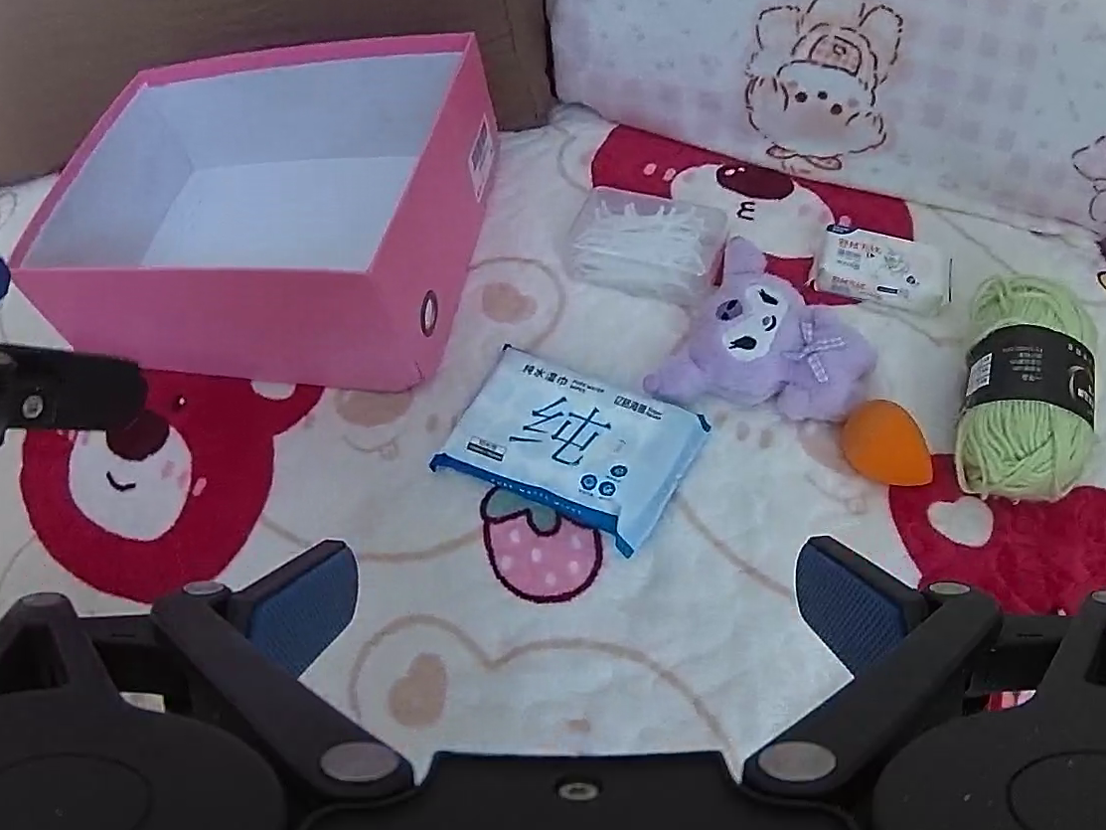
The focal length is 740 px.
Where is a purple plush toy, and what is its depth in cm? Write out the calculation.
Position in the image: (757, 345)
Edge pixels: (696, 315), (850, 410)
Apparent size = √((850 - 696)² + (410 - 315)²) = 181 px
True size ≈ 9.8 cm
Depth = focal length · true size / apparent size = 740 · 9.8 / 181 = 40.1 cm
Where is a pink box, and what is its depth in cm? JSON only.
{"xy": [276, 215], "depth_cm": 51.9}
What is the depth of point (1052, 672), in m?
0.065
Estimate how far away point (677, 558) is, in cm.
35.4
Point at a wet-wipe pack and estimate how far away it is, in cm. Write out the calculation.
Position in the image: (585, 448)
Edge pixels: (473, 400), (674, 490)
Apparent size = √((674 - 473)² + (490 - 400)²) = 220 px
True size ≈ 11.9 cm
Depth = focal length · true size / apparent size = 740 · 11.9 / 220 = 40.0 cm
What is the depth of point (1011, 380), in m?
0.321
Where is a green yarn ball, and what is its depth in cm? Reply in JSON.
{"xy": [1017, 448], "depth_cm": 31.0}
